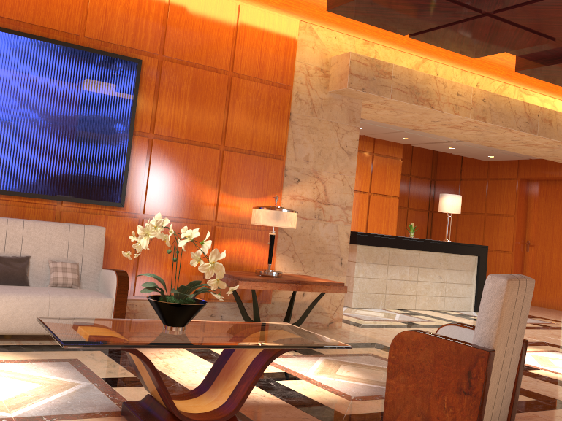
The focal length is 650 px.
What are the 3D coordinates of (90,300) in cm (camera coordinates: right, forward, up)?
(-157, 534, -74)

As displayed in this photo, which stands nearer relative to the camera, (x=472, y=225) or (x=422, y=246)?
(x=422, y=246)

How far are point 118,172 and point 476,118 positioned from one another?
15.7 feet

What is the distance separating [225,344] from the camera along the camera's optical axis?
3.27 meters

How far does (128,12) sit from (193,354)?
10.9 feet

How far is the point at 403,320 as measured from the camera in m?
9.07

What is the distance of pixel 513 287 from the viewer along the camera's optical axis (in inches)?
141

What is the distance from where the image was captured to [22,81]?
562 cm

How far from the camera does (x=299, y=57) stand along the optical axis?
7.32 metres

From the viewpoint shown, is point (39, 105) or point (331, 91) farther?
point (331, 91)

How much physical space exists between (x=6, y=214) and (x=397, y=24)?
13.8ft

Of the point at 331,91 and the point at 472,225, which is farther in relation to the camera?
the point at 472,225

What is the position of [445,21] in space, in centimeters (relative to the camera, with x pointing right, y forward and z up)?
(162, 633, 187)

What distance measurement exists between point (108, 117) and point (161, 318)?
3.12m

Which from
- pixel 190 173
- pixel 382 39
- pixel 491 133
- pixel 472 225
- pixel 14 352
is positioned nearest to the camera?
pixel 14 352

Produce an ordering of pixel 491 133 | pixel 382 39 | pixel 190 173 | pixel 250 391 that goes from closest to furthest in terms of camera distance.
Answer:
pixel 250 391 → pixel 190 173 → pixel 382 39 → pixel 491 133

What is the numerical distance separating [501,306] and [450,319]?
6.47 meters

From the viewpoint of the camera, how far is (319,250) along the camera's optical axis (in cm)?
756

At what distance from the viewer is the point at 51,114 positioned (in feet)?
18.9

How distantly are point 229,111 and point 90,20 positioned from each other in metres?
1.68

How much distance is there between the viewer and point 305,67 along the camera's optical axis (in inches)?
290

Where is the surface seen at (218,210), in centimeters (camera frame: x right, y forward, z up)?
(-66, 678, 0)

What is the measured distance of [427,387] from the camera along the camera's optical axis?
3.63 metres
